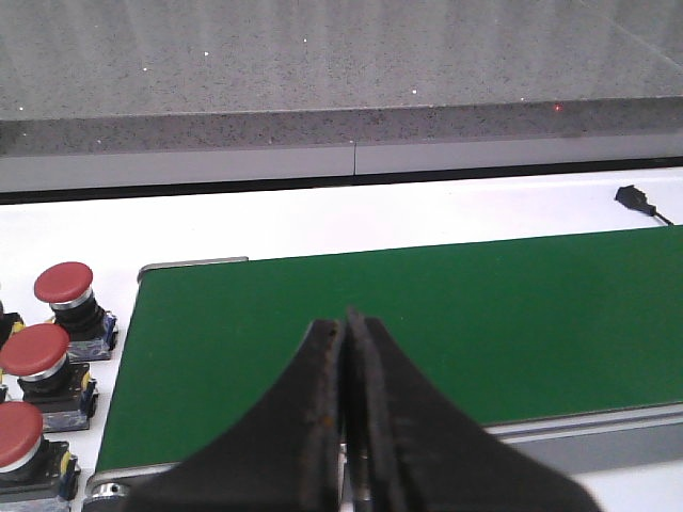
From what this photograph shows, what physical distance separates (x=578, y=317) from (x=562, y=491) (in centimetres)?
32.2

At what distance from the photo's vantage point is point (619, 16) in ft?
2.419

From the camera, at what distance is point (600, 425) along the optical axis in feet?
0.987

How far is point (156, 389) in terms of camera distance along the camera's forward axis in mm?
307

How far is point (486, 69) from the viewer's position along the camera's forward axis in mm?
590

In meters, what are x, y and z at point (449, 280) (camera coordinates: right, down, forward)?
(0.077, 0.034, 0.376)

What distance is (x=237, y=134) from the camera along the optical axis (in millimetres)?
528

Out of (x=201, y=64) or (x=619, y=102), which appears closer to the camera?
(x=619, y=102)

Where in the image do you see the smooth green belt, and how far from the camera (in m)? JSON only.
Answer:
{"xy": [427, 321], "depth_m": 0.347}

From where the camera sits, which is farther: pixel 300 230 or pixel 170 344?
pixel 300 230

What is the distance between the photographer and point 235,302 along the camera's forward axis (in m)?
0.360

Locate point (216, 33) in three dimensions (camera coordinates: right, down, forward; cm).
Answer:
(-16.1, -25.4, 67.2)

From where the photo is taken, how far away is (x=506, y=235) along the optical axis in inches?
20.51

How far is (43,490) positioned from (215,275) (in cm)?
16.0

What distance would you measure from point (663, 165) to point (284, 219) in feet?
1.466

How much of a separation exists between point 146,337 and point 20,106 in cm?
32.2

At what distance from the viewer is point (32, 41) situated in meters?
0.642

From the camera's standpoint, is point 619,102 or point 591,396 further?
point 619,102
